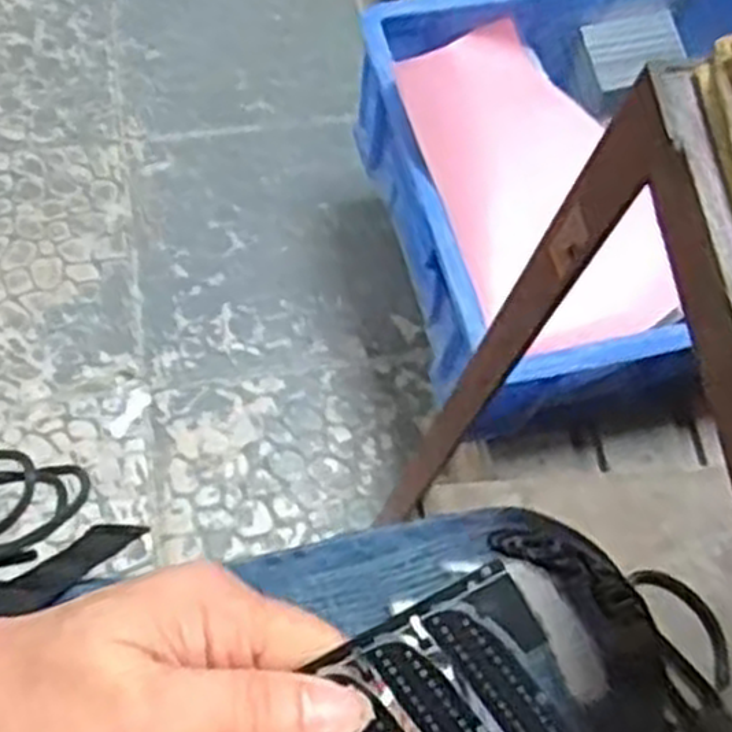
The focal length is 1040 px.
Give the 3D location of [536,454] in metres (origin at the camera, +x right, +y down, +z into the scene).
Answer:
(0.147, 0.075, 0.929)

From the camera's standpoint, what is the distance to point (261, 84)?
118.9 cm

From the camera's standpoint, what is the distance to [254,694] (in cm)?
25.9

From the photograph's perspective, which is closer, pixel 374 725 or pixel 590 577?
pixel 374 725

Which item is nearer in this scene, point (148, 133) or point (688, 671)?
point (688, 671)

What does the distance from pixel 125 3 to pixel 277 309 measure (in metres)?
0.457

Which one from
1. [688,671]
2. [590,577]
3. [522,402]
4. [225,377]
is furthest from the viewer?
[225,377]

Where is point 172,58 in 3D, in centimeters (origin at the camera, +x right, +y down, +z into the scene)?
(-23.0, -36.5, 119.7)

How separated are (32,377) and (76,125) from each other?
30.7 cm

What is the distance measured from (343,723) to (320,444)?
77.1cm

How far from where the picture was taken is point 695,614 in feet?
2.435

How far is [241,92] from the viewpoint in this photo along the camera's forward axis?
1180mm

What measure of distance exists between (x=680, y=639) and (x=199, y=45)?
2.751ft

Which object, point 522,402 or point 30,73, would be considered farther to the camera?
point 30,73

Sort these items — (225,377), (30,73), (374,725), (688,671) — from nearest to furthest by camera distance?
1. (374,725)
2. (688,671)
3. (225,377)
4. (30,73)

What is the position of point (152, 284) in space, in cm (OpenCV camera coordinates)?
(-22.5, -8.6, 108.4)

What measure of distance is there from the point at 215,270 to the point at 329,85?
27.2 cm

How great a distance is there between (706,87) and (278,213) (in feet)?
2.866

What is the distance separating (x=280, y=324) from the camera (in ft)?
3.583

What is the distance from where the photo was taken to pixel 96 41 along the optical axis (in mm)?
1208

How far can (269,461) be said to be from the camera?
3.366 feet

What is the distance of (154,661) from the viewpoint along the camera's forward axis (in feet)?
0.828

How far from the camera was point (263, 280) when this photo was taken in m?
1.106
